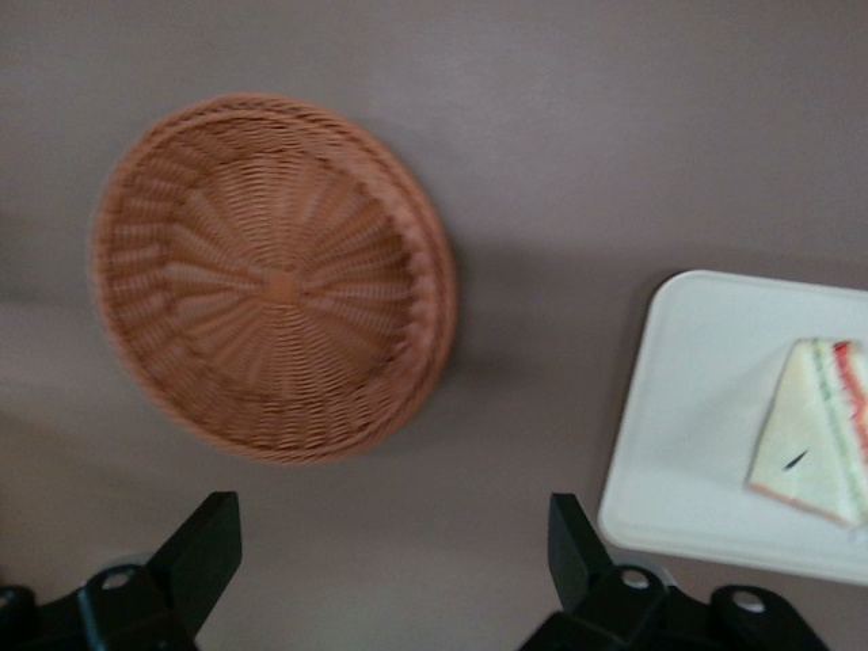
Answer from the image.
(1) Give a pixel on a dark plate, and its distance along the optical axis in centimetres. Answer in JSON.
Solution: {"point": null, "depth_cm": null}
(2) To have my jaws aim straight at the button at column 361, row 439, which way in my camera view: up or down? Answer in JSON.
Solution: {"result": null}
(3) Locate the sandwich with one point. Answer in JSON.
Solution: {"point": [814, 434]}
